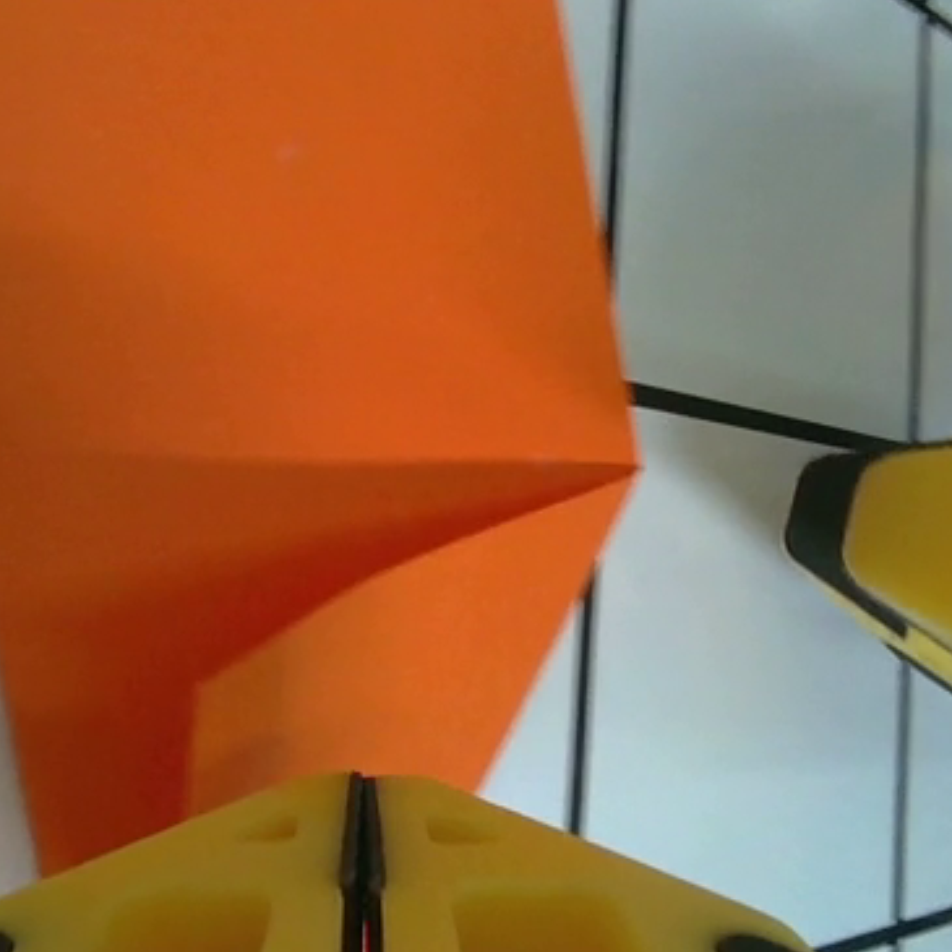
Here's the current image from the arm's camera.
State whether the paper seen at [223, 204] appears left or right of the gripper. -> I'd say left.
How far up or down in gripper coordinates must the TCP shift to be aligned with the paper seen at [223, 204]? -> It's 43 mm up.
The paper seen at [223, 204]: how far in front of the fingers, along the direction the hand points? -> Close to 58 mm.
